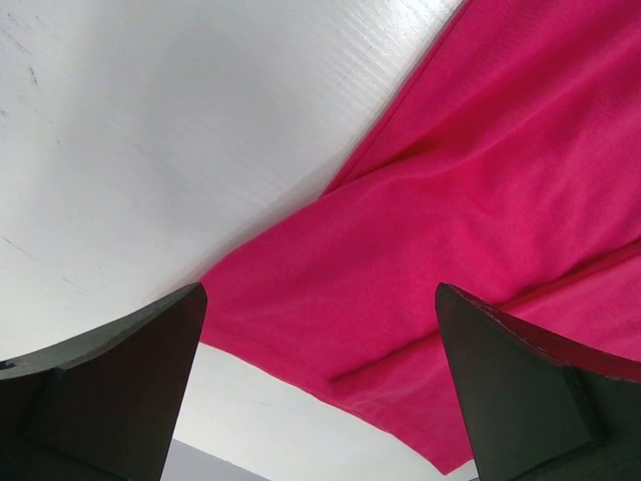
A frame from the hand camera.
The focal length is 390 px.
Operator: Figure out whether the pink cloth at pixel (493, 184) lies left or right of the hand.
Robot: right
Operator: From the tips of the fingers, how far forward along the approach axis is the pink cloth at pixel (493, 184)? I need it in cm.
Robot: 5.9
